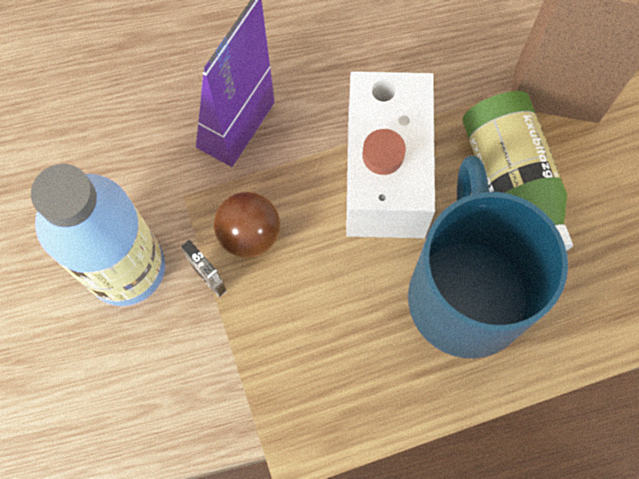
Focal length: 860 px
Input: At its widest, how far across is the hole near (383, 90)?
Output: 15 mm
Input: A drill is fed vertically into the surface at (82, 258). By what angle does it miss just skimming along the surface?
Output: 25°
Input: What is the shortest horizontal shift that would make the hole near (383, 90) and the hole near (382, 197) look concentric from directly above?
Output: 72 mm
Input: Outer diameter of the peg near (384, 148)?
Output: 26 mm
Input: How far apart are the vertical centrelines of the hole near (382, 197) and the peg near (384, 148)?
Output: 28 mm
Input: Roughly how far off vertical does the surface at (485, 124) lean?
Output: 48°
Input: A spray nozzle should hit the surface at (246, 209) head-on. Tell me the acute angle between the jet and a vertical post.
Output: 10°
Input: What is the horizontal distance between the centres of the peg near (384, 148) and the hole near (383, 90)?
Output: 44 mm
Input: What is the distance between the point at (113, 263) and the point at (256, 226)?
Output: 97 mm
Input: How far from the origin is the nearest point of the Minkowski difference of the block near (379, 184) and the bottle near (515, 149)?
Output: 23 mm
